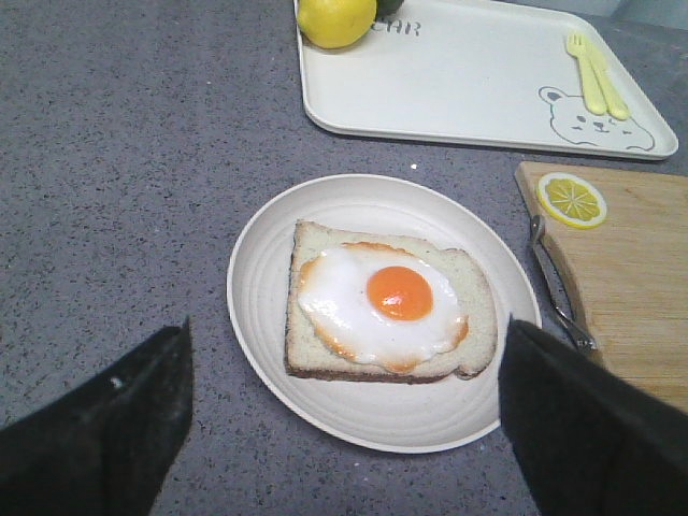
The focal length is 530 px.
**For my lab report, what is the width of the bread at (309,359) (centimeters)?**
13.2 cm

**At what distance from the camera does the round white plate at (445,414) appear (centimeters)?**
30.3 cm

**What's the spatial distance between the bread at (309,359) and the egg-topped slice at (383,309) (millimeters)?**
54 mm

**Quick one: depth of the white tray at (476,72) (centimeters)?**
55.3 cm

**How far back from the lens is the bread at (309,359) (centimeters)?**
29.5 cm

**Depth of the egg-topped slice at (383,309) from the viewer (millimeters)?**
315 mm

